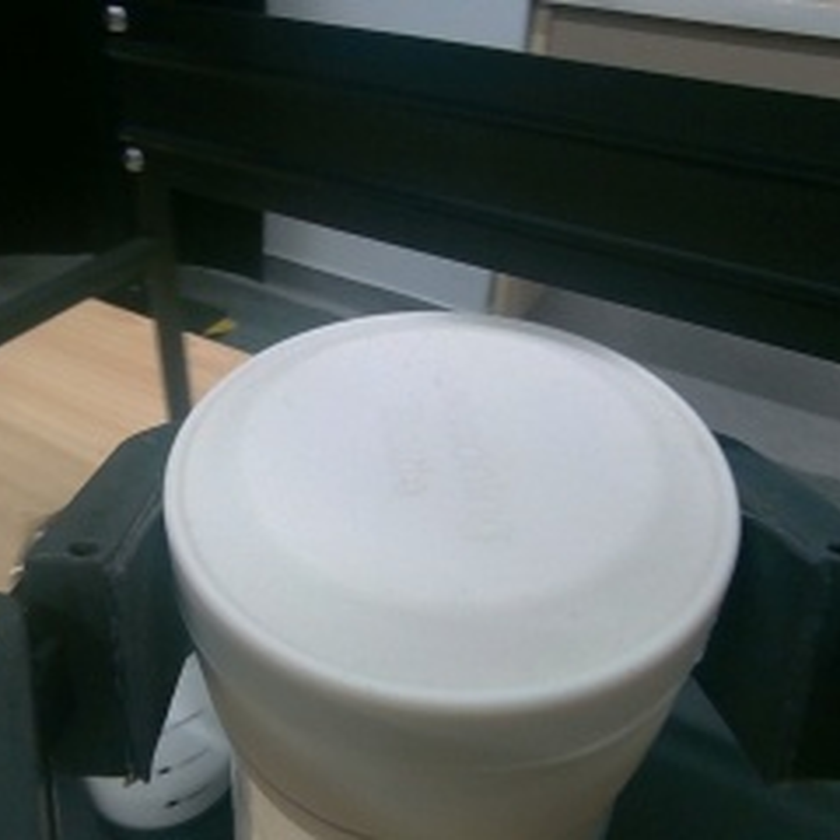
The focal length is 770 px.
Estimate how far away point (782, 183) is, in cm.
18.8
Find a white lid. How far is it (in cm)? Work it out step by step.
Position in the image: (453, 502)
Opposite edges: (166, 507), (736, 507)
Size in the image = 736 − 166 = 570 px
Real size ≈ 5.6 cm
Depth = focal length × real size / size in the image = 770 × 5.6 / 570 = 7.6 cm
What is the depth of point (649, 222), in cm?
21.0
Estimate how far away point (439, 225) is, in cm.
24.6
